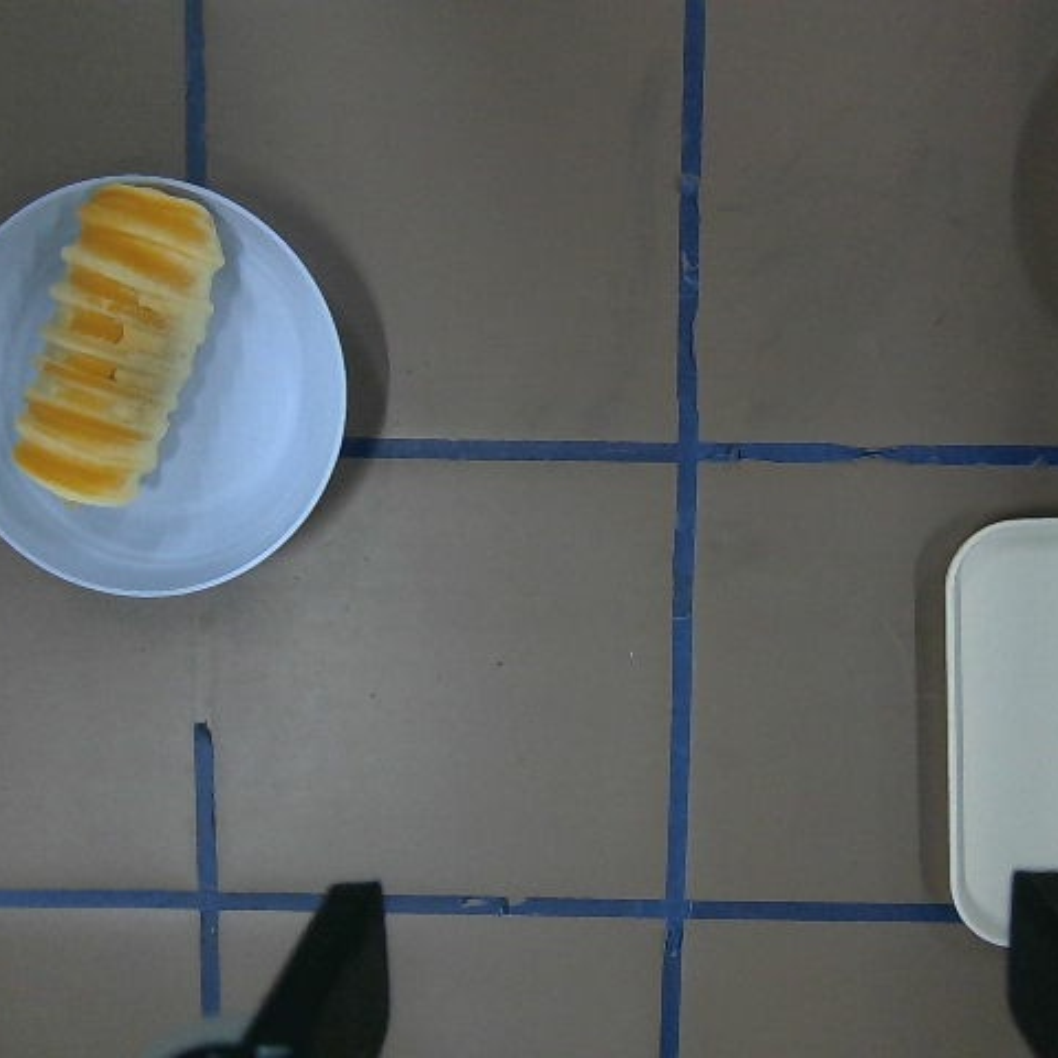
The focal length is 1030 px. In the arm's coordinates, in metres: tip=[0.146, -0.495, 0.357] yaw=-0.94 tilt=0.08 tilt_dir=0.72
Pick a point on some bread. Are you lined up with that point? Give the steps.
Bread: pixel (122, 336)
Where the gripper would land: (646, 617)
Error right in the image ≈ -0.238 m
Error up in the image ≈ 0.140 m
Image right, in the arm's axes = (cos(yaw), sin(yaw)) = (cos(-0.94), sin(-0.94)) = (0.590, -0.808)
Image up, in the arm's axes = (-sin(yaw), cos(yaw)) = (0.808, 0.590)
Move = error right * image right + error up * image up = -0.238 * (0.590, -0.808) + 0.140 * (0.808, 0.590) = (-0.027, 0.275) m
New position = tip + move = (0.146, -0.495) + (-0.027, 0.275) = (0.119, -0.220) m
Length of the move = sqrt((-0.027)^2 + 0.275^2) = 0.276 m
Lined up (within 0.02 m)? 0.276 >= 0.02, so no
